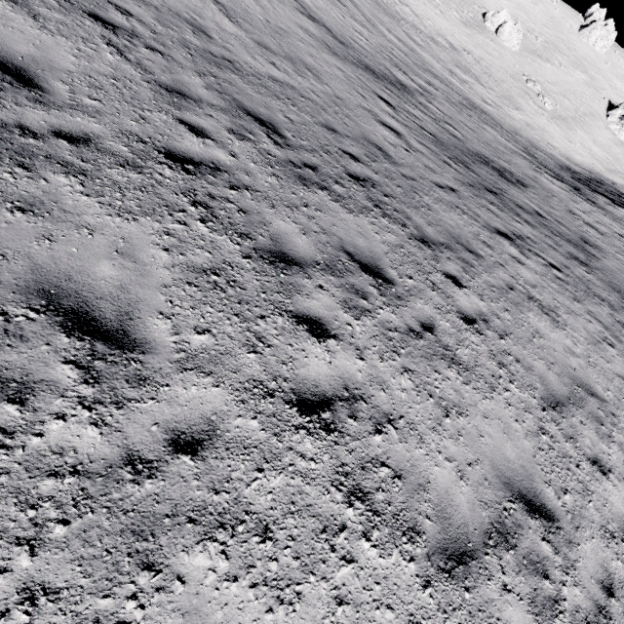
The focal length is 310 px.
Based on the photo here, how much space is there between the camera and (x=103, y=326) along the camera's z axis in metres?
2.91

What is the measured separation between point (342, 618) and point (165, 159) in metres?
5.71

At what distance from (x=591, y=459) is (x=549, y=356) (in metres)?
2.12

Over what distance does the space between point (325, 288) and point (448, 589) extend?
3682mm

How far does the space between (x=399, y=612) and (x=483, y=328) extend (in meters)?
4.91

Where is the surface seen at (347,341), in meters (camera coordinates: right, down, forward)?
(0.49, 0.41, 4.27)

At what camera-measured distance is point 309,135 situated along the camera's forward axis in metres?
7.59

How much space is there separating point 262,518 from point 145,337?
1964 mm

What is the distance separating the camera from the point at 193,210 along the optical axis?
427 cm

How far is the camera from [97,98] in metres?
4.64

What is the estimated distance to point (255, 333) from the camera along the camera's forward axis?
3643mm

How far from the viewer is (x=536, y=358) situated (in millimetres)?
6523

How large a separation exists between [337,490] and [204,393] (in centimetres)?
164

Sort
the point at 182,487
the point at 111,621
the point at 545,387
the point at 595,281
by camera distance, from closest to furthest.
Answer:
the point at 111,621
the point at 182,487
the point at 545,387
the point at 595,281

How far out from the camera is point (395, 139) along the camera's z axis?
10.8 meters

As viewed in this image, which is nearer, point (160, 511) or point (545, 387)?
point (160, 511)

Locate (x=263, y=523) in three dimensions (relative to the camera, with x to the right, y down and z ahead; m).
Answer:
(-0.41, 1.81, 2.67)

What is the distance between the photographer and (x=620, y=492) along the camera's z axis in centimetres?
541

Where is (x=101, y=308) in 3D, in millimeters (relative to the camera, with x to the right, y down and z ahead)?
(-2011, -33, 2986)

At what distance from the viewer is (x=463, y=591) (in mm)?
3188

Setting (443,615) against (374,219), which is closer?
(443,615)

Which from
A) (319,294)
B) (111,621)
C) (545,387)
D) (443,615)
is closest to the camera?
(111,621)
